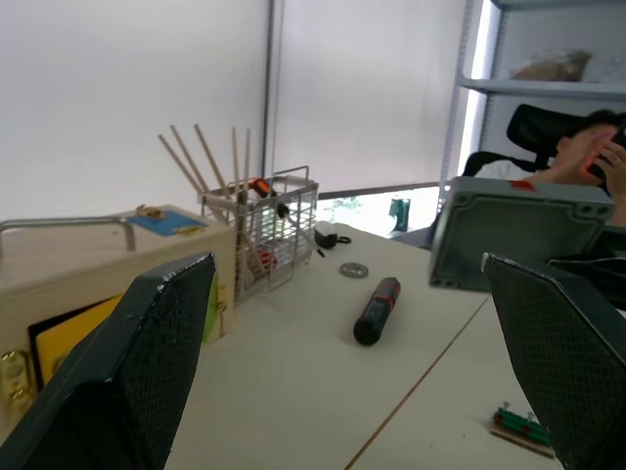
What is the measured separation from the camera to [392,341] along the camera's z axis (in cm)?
45.5

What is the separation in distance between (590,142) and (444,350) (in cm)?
66.3

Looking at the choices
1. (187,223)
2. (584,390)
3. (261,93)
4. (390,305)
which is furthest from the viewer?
(261,93)

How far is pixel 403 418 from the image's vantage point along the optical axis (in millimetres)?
342

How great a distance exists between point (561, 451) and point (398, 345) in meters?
0.39

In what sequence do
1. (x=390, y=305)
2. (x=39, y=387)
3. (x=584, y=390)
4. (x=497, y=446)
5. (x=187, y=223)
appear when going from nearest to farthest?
(x=584, y=390) < (x=39, y=387) < (x=497, y=446) < (x=187, y=223) < (x=390, y=305)

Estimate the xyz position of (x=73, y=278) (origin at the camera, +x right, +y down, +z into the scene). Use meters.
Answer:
(-0.172, 0.033, 0.272)

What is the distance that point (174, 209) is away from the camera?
1.485 ft

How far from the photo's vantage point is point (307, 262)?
64.8cm

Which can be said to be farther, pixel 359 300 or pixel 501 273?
pixel 359 300

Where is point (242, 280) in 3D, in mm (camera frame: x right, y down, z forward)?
(-91, 61, 489)

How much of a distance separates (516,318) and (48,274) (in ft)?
0.97

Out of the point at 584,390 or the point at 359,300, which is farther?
the point at 359,300

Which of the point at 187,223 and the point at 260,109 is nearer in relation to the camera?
the point at 187,223

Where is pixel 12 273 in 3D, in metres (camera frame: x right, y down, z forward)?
(-0.209, 0.029, 0.262)

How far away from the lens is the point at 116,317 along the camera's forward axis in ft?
0.21

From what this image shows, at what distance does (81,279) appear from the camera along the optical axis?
0.904 ft

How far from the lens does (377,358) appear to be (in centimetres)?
42.2

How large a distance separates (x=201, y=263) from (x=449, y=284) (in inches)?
4.81

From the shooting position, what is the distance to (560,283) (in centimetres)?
7.4

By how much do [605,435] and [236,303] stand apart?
18.51 inches

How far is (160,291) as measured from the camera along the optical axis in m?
0.07
